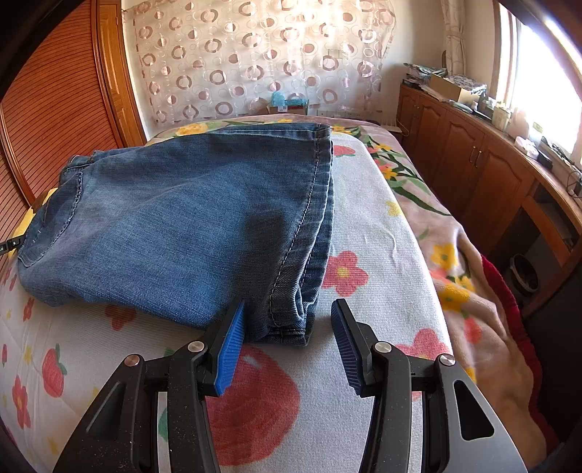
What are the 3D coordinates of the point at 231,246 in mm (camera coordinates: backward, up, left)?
(-145, 3, 37)

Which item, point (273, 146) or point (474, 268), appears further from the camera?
point (474, 268)

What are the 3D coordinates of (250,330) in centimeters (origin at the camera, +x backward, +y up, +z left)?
(-11.6, -4.3, 2.1)

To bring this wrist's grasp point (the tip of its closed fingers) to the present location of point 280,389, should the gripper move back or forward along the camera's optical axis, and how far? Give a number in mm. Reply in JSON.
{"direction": "back", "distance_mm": 25}

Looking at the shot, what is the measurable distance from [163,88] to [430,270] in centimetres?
230.1

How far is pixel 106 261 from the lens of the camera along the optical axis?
4.73 inches

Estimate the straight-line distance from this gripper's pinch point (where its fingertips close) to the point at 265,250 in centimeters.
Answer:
4.1

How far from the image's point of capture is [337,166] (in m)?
0.23

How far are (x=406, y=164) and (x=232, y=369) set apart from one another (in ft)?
3.13

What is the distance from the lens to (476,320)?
0.33 meters

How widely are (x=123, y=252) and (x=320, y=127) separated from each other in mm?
226

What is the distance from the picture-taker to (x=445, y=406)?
45mm

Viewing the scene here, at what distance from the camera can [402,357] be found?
69 mm

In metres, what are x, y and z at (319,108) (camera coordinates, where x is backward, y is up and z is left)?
(-1.612, 1.193, -0.263)

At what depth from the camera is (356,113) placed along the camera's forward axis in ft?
5.26

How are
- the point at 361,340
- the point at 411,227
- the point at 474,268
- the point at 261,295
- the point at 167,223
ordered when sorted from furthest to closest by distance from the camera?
the point at 411,227
the point at 474,268
the point at 167,223
the point at 261,295
the point at 361,340

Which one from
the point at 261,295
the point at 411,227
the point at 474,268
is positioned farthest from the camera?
the point at 411,227

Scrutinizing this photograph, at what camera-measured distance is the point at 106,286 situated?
4.25 inches

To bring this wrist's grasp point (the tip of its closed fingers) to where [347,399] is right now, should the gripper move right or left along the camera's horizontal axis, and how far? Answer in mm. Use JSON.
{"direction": "right", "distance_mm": 31}

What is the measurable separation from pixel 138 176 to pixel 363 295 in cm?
25.1

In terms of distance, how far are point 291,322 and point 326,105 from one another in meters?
1.96

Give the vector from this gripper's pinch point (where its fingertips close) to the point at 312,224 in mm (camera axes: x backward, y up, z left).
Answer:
(-16, 54, -15)

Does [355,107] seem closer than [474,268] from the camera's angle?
No

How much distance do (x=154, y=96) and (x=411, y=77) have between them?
224.5 centimetres

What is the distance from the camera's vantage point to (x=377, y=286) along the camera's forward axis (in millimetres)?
139

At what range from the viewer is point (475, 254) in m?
0.43

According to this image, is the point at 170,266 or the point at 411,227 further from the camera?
the point at 411,227
